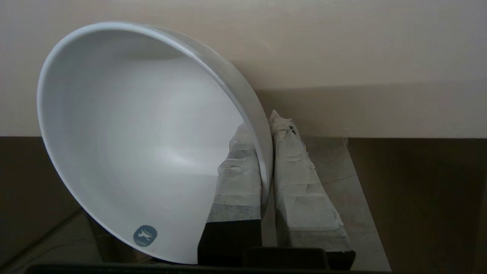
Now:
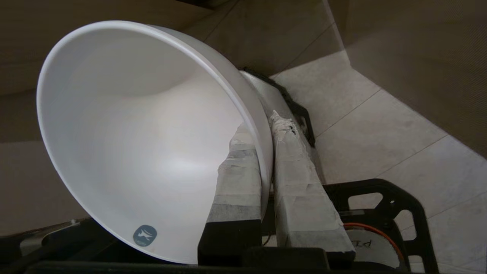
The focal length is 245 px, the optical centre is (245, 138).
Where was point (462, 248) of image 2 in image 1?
out of view
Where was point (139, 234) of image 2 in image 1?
moved
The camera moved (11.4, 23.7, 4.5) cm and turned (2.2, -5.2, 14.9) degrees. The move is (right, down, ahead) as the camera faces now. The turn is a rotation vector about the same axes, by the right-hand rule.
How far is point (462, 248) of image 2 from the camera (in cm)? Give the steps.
Match in image 1: out of view, so can't triangulate
Estimated depth ≈ 121.1 cm
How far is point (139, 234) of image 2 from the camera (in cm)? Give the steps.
Match in image 1: it moved, so can't triangulate
Estimated depth ≈ 14.2 cm
